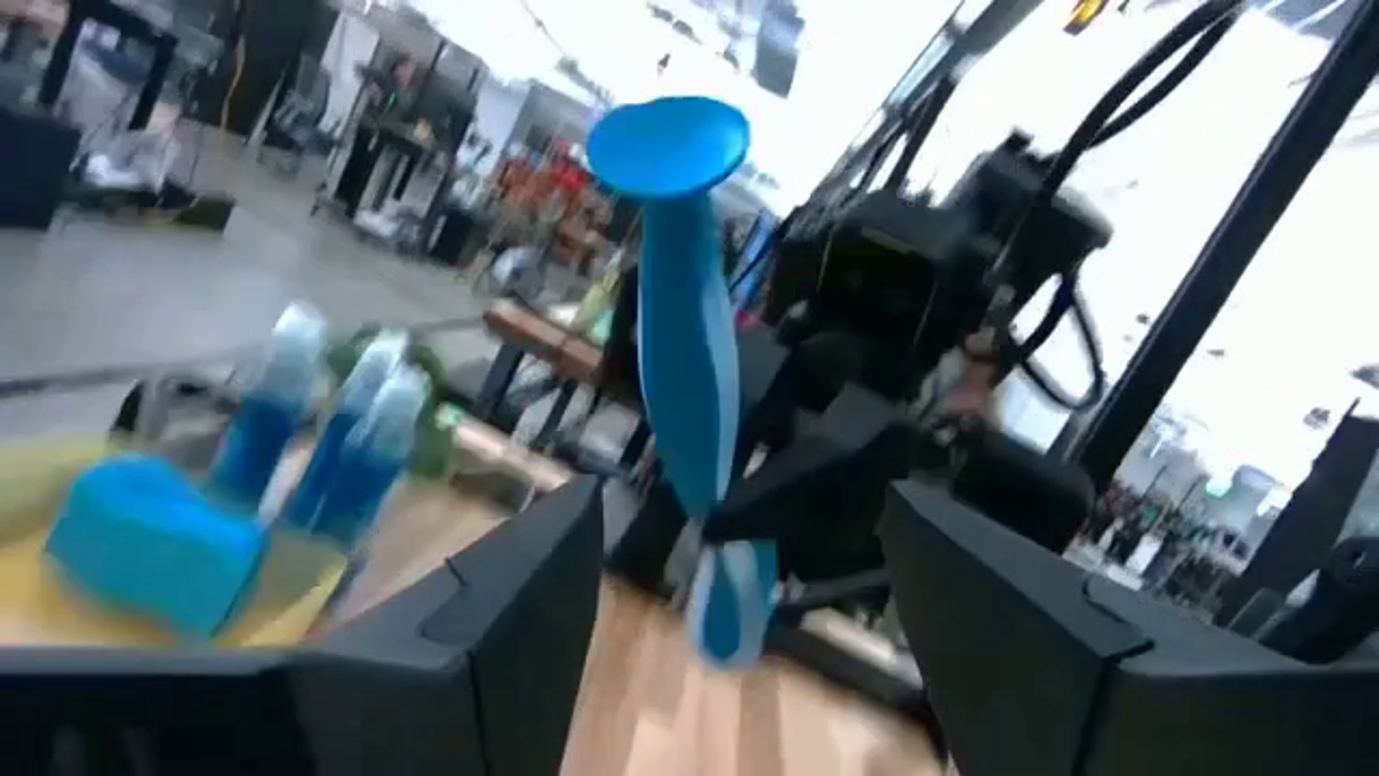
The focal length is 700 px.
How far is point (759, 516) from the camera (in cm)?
21.5
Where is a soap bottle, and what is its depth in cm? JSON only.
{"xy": [274, 406], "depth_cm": 47.3}
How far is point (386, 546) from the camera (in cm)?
59.4
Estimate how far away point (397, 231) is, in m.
5.54
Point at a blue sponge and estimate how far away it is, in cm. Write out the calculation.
Pixel: (151, 548)
Edges: (125, 608), (189, 481)
Size in the image = √((189 - 125)² + (608 - 481)²) = 142 px
Actual size ≈ 7.9 cm
Distance = focal length · actual size / size in the image = 700 · 7.9 / 142 = 38.9 cm
